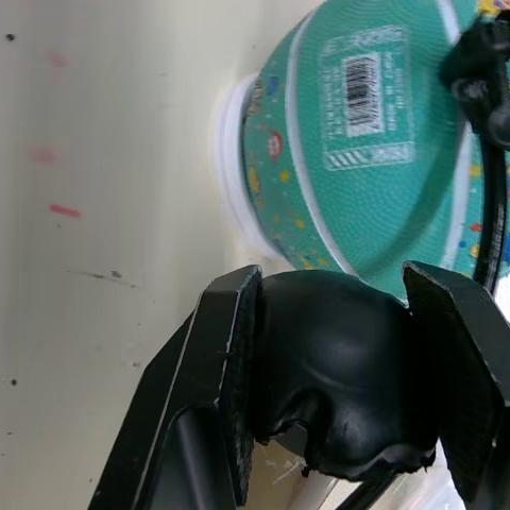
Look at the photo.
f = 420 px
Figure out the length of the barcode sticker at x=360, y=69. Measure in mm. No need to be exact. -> 30 millimetres
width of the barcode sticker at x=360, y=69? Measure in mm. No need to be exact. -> 14 millimetres
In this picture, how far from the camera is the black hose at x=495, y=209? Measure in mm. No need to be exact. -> 137 millimetres
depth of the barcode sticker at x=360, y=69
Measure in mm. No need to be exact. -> 162 millimetres
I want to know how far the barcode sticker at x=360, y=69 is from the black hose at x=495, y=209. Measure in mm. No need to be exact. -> 75 millimetres
